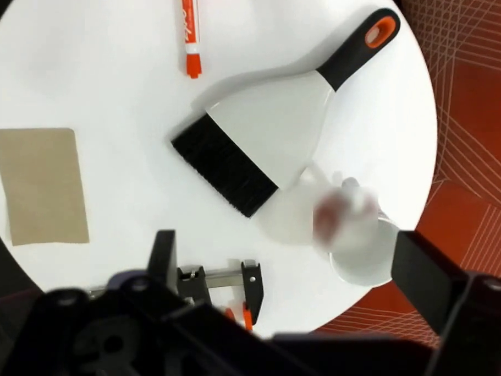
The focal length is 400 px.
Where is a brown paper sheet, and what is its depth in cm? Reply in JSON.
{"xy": [37, 152], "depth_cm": 51.9}
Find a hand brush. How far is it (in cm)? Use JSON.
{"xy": [247, 145], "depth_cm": 49.4}
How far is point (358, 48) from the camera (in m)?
0.460
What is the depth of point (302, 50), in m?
0.475
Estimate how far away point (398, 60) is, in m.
0.481
